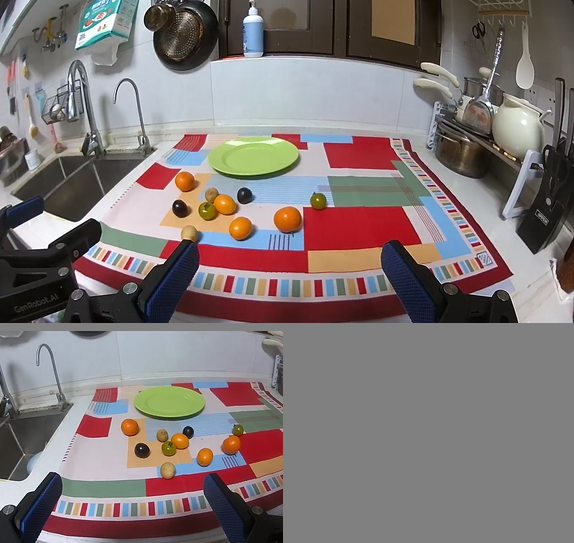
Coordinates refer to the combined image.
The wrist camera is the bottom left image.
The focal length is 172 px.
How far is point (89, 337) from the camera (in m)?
0.555
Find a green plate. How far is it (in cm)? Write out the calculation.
Location: (170, 402)
Opposite edges: (133, 401), (205, 401)
Apparent size = 205 − 133 = 72 px
Actual size ≈ 21.8 cm
Distance = focal length × actual size / apparent size = 172 × 21.8 / 72 = 52.1 cm
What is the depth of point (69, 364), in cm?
61.0
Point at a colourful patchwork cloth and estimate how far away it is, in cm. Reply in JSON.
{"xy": [265, 443], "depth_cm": 31.4}
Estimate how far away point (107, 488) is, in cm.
27.6
